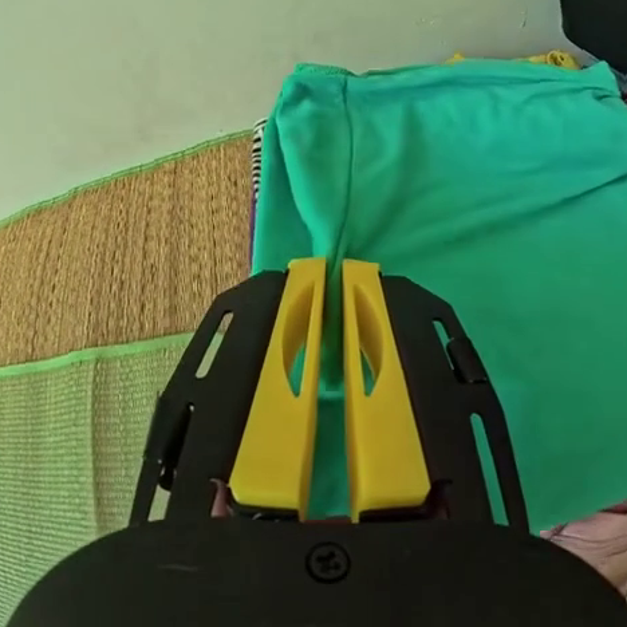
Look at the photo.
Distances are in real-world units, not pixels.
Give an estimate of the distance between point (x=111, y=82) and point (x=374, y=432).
Estimated: 44.9 centimeters.
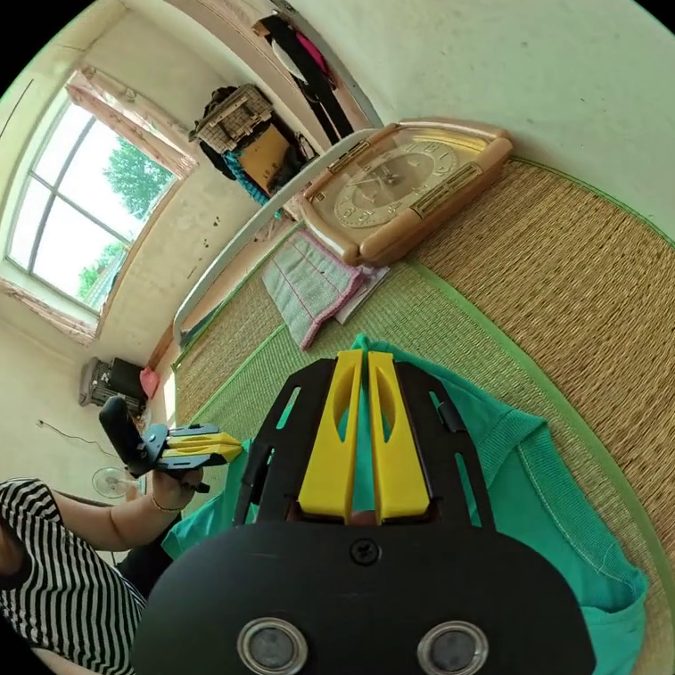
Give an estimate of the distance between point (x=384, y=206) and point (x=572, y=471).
Estimated: 40.1 centimeters.
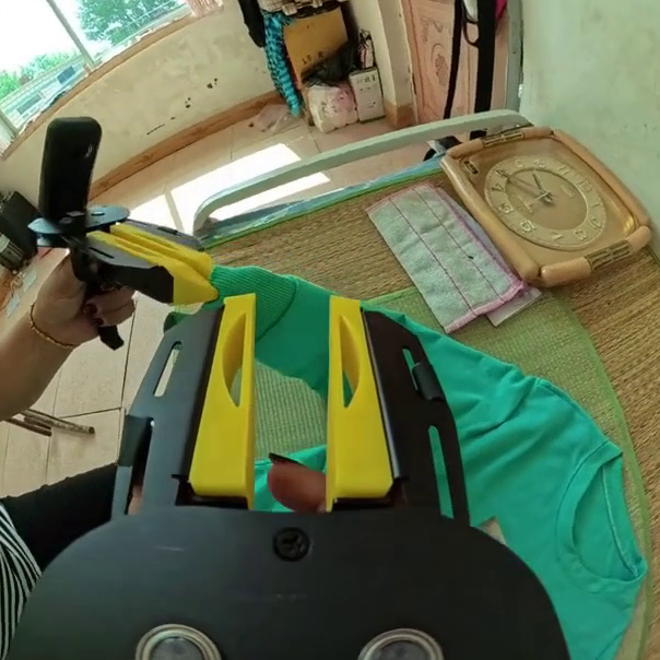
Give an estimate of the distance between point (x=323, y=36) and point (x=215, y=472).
Estimated: 190.9 centimeters.
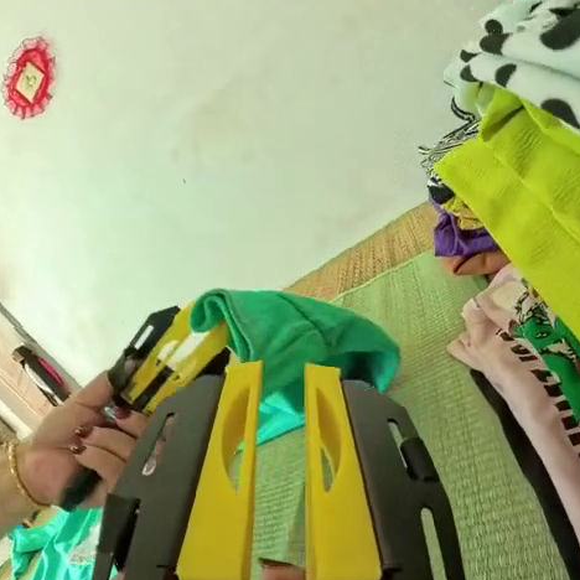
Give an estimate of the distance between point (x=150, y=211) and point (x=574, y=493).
Estimated: 98.4 centimeters.
